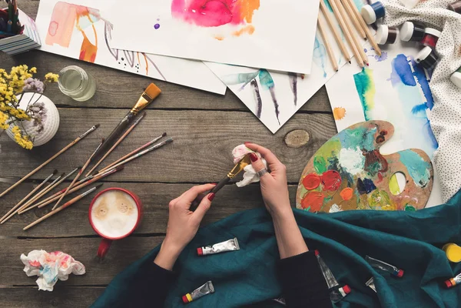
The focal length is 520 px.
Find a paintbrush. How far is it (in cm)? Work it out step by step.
Pixel: (73, 189)
Edge pixels: (19, 213), (123, 166)
Span in pixels = √((123 - 19)² + (213 - 166)²) = 114 px
Actual span ≈ 19.7 cm
Depth = focal length × actual span / span in pixels = 520 × 19.7 / 114 = 89.9 cm
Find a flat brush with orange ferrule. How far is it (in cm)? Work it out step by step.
Pixel: (129, 117)
Edge pixels: (94, 159), (157, 86)
Span in pixels = √((157 - 94)² + (159 - 86)²) = 96 px
Actual span ≈ 16.7 cm
Depth = focal length × actual span / span in pixels = 520 × 16.7 / 96 = 90.5 cm
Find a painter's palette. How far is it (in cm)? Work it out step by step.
Pixel: (363, 173)
Edge pixels: (300, 179), (432, 170)
Span in pixels = √((432 - 300)² + (179 - 170)²) = 132 px
Actual span ≈ 23.4 cm
Depth = focal length × actual span / span in pixels = 520 × 23.4 / 132 = 92.2 cm
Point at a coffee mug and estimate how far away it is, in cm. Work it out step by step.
Pixel: (114, 215)
Edge pixels: (97, 256), (125, 189)
Span in pixels = √((125 - 97)² + (256 - 189)²) = 73 px
Actual span ≈ 11.9 cm
Depth = focal length × actual span / span in pixels = 520 × 11.9 / 73 = 84.8 cm
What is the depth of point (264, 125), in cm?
92.8
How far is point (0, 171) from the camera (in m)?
0.92
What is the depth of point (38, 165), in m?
0.92
